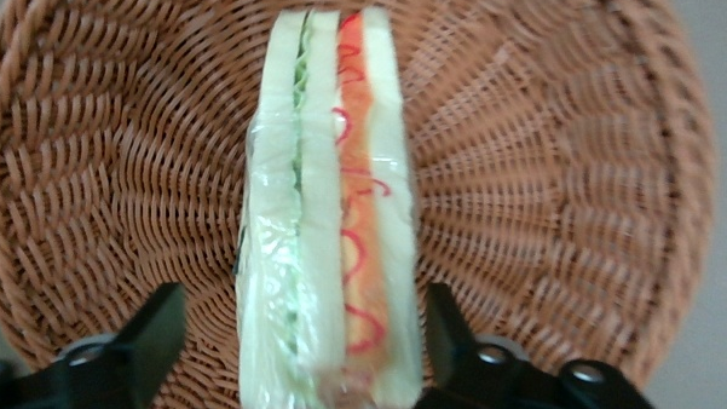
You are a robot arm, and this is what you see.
[INFO] the basket seen at (99, 153) lateral side relative to the gripper: Left.
[INFO] distance from fingertips to the sandwich seen at (329, 236): 3.9 cm.
[INFO] the basket seen at (99, 153) camera distance: 22.2 cm.
[INFO] the basket seen at (99, 153) vertical offset from gripper line, end-effector frame: Up: 3.8 cm.
